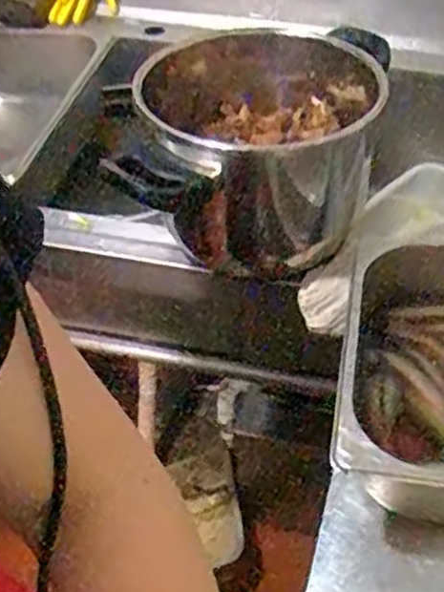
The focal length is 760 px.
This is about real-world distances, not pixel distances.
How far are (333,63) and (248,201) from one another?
186 millimetres

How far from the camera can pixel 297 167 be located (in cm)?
73.2

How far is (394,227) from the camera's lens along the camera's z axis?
1.319 meters

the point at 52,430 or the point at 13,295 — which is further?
the point at 52,430

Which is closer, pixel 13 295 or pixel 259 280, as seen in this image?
pixel 13 295

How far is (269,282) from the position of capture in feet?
2.577

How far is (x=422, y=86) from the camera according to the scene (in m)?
1.214

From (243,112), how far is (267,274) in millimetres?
194

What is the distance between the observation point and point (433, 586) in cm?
56.3

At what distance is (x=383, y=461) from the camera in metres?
0.520

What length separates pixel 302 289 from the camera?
757 mm

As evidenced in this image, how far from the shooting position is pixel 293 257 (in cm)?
76.3

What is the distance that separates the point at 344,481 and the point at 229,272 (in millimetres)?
269

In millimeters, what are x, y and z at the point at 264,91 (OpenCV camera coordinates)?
(50, -232, 880)

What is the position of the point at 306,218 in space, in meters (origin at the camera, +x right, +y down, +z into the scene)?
(0.083, -0.076, 0.747)

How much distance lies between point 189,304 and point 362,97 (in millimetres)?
289

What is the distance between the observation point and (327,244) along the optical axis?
0.747 meters

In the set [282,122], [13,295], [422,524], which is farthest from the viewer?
[282,122]

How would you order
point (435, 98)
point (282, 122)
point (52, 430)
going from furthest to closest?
point (435, 98) → point (282, 122) → point (52, 430)

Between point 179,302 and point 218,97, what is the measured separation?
0.233 m

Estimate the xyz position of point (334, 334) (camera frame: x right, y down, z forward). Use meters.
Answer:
(0.113, 0.039, 0.754)

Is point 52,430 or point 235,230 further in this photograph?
point 235,230

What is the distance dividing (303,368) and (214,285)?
0.132m
